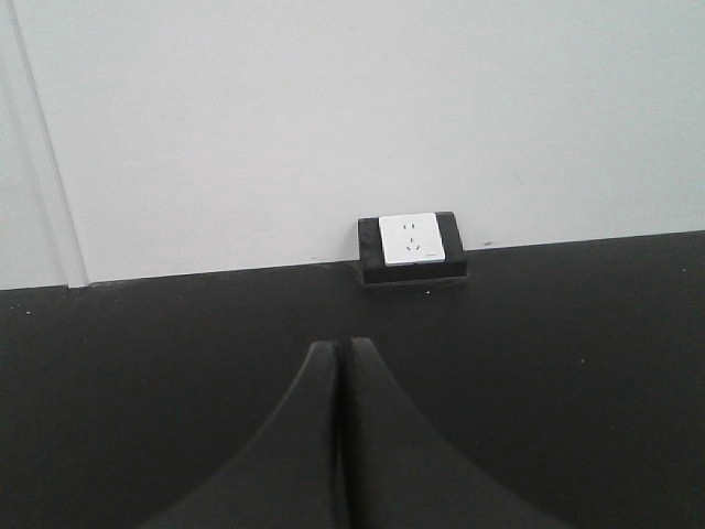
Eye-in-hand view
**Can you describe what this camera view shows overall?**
A plain white wall or panel fills the upper part of the view, above a dark, nearly black surface with a few light specks. A white power outlet in a black mount sits where the two meet. Dark gripper fingers reach up from the bottom edge, and they are not holding anything visible.

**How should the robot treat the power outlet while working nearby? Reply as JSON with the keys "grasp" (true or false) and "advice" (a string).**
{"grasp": false, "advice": "Leave it in place, keep the fingertips and any metal or liquid away from the slots, and avoid bumping it."}

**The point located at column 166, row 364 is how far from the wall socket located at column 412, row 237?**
37.5cm

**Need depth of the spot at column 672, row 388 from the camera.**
51.1cm.

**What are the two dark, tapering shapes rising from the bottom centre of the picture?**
The gripper's fingers

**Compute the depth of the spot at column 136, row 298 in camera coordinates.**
I'd estimate 77.0cm.

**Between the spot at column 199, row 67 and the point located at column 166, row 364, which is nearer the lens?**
It looks like the point located at column 166, row 364 is nearer.

